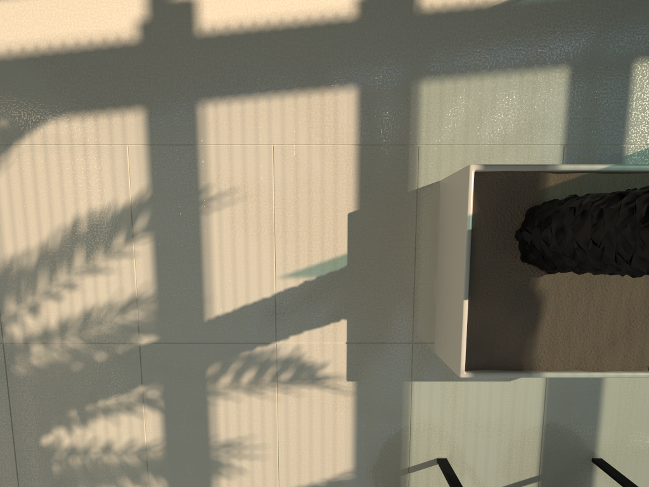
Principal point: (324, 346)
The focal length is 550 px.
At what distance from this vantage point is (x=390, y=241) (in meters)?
3.21

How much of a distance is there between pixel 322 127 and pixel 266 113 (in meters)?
0.32

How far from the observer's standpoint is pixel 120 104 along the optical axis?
10.1 feet

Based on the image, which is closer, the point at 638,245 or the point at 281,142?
the point at 638,245

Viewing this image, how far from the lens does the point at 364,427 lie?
342cm

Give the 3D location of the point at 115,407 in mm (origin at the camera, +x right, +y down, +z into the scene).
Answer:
(-1287, 375, 3395)

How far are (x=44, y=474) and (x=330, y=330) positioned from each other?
2.01 m

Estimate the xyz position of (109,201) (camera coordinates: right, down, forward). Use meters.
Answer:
(-1.23, -0.83, 3.17)

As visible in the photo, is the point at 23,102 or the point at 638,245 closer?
the point at 638,245

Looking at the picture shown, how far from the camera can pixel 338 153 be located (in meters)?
3.12

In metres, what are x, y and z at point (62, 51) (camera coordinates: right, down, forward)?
(-1.43, -1.62, 3.02)

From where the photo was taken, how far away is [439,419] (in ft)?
11.2

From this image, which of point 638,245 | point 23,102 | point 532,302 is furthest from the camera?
point 23,102

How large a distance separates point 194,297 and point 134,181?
0.73 metres

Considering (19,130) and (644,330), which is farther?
(19,130)

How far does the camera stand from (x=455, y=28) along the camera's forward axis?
3.00m

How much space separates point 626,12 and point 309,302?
2.33 metres

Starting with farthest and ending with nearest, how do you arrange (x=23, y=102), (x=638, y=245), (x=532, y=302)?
1. (x=23, y=102)
2. (x=532, y=302)
3. (x=638, y=245)

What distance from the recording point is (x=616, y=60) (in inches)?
119

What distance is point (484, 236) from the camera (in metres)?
2.59

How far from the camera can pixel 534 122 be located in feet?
10.1

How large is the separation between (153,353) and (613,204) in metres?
2.55

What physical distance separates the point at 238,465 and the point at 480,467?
1515 mm
